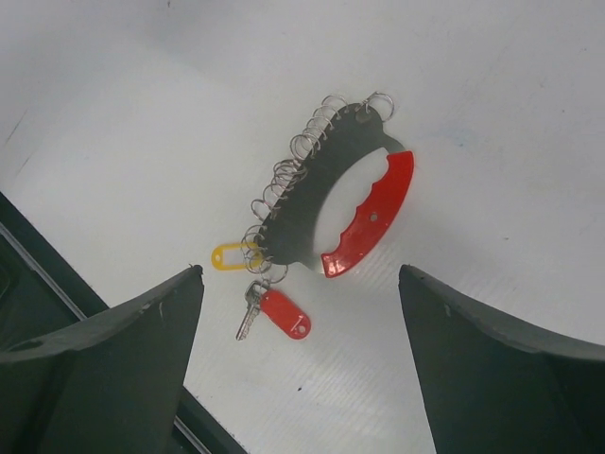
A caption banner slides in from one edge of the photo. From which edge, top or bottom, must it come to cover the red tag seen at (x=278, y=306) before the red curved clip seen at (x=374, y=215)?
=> bottom
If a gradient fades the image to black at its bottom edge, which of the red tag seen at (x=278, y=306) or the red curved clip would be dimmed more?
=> the red tag
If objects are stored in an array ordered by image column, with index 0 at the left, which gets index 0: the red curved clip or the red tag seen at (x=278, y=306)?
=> the red tag
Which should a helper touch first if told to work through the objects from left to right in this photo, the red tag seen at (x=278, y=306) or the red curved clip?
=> the red tag
